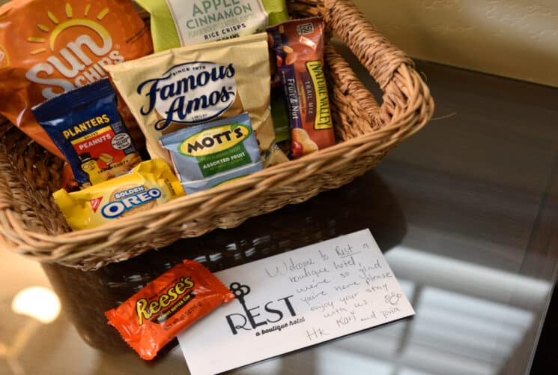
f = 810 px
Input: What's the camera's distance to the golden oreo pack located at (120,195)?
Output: 70.1 cm
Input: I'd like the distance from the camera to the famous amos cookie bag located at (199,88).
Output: 72.5 cm
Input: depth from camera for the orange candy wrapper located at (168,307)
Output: 66.4 cm
